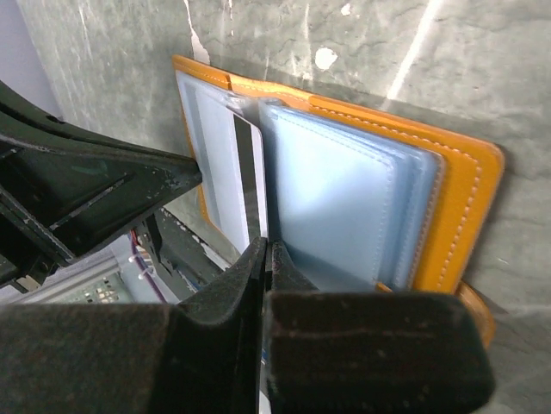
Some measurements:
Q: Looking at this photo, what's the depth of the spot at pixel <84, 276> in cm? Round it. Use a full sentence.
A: In this image, the depth of the spot at pixel <84, 276> is roughly 67 cm.
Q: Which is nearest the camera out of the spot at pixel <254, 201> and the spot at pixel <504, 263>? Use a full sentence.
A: When the spot at pixel <254, 201> and the spot at pixel <504, 263> are compared by distance to the camera, the closer is the spot at pixel <504, 263>.
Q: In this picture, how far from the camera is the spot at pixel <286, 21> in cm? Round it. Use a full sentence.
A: Measured from the camera, the spot at pixel <286, 21> is 11 cm away.
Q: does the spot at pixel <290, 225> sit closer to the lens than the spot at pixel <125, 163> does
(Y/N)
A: Y
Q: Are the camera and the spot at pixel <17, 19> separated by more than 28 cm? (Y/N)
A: Y
